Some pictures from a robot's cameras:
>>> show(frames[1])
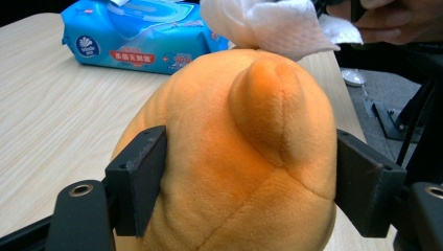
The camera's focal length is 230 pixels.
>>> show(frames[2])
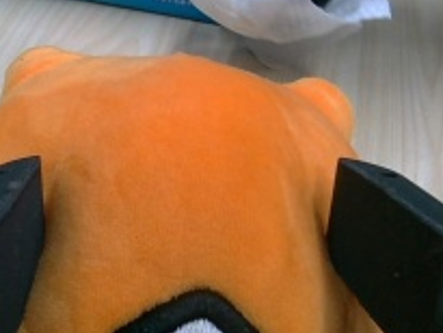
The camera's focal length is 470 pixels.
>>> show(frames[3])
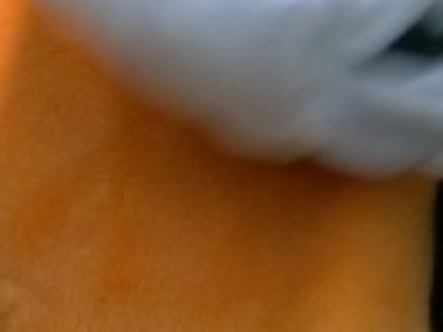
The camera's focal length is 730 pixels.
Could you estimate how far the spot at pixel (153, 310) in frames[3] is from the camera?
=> About 0.08 m
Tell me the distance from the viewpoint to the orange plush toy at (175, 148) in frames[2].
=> About 0.10 m
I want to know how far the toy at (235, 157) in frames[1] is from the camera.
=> About 0.07 m
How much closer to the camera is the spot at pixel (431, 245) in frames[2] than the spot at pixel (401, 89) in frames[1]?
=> 1.38 m
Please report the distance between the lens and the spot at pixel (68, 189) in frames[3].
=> About 0.08 m
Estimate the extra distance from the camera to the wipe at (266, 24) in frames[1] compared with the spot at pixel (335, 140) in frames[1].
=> About 0.02 m
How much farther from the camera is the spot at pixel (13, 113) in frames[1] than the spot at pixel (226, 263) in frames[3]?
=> 0.16 m
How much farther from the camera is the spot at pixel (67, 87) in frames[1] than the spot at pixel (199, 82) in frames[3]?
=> 0.22 m
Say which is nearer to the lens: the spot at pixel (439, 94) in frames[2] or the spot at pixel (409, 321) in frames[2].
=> The spot at pixel (409, 321) in frames[2]
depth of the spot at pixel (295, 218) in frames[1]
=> About 0.07 m
